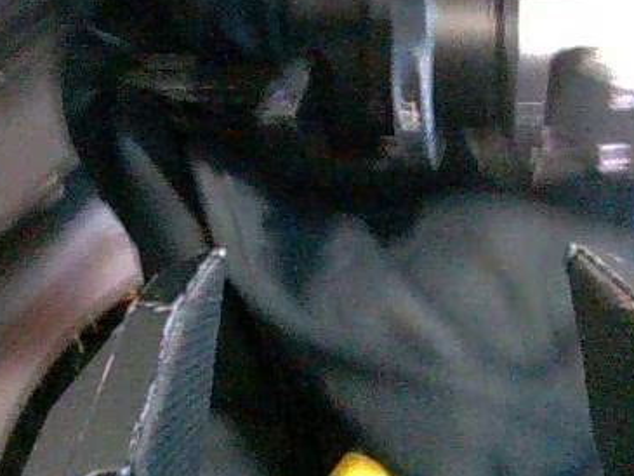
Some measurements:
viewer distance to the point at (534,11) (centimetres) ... 18.4
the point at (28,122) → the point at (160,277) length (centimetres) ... 29.9
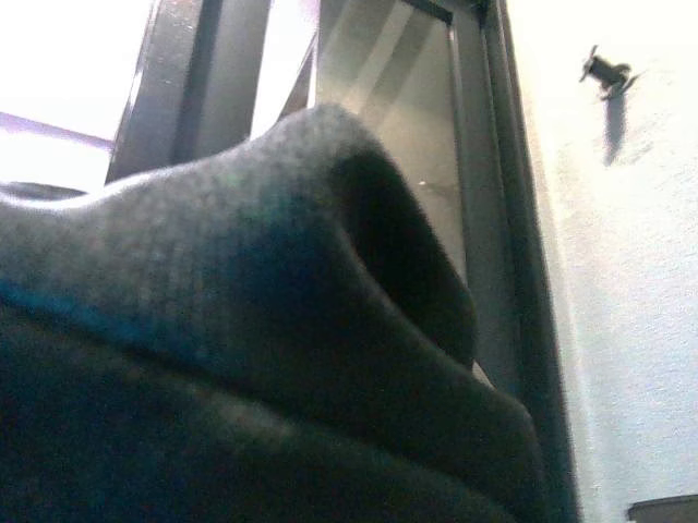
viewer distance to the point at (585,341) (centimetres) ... 60.2
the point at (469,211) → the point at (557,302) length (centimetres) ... 19.2
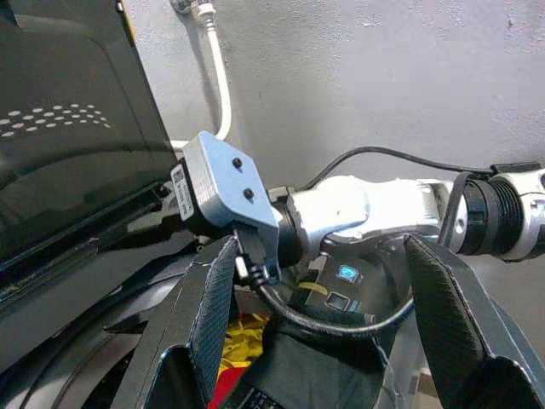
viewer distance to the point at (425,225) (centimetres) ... 24.7
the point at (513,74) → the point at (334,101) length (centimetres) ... 30.4
